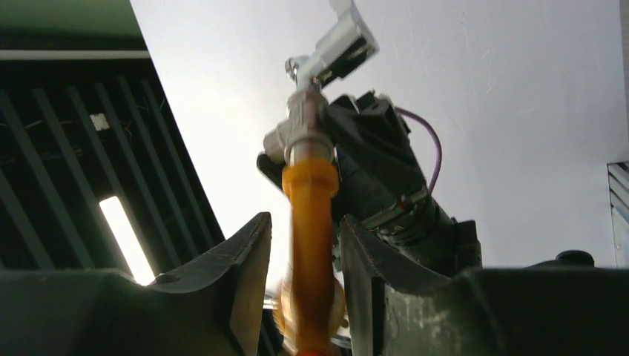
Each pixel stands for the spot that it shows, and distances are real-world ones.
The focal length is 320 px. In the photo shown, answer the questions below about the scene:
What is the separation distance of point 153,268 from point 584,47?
9.891 feet

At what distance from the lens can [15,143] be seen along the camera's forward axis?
6.800ft

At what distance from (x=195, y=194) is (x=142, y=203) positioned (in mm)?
461

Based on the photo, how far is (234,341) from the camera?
0.07m

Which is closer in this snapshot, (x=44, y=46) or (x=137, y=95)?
(x=44, y=46)

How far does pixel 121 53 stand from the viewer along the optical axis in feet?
7.48

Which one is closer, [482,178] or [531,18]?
[531,18]

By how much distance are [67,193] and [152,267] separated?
34.60 inches

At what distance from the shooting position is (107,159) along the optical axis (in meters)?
2.49

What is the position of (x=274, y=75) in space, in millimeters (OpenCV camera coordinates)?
(-82, -240, 721)

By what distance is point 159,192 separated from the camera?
281.3cm

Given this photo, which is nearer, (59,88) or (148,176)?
(59,88)

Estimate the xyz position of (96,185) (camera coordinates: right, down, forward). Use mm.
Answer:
(-1657, 29, 2457)

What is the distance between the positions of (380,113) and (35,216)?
273.9cm

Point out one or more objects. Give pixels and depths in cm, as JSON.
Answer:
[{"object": "orange faucet", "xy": [311, 193], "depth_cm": 14.1}]

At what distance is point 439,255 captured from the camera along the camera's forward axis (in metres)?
0.28

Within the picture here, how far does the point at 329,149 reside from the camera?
162 millimetres

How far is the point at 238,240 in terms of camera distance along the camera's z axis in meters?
0.11
